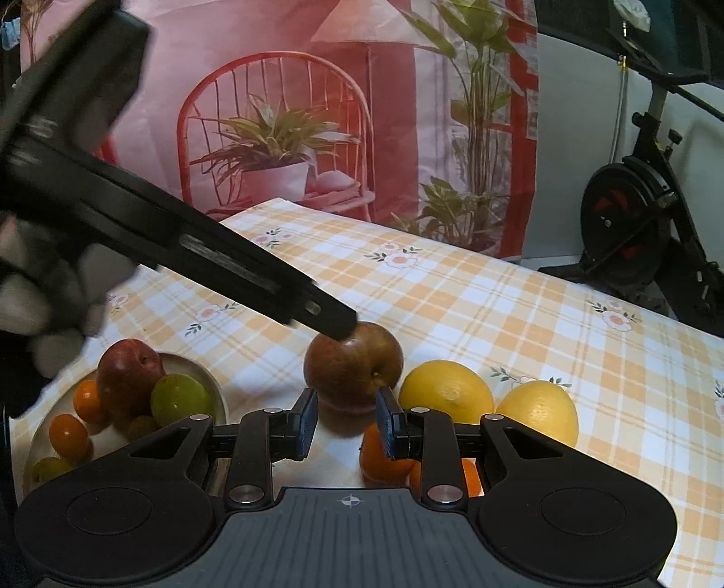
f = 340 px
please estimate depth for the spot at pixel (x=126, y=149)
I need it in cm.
about 51.1cm

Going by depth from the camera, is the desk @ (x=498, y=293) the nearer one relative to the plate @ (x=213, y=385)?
no

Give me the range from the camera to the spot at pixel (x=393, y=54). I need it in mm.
about 552mm

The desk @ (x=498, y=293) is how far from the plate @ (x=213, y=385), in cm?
about 28.7cm

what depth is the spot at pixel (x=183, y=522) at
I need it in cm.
about 4.3cm

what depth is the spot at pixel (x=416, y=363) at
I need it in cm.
about 26.7cm

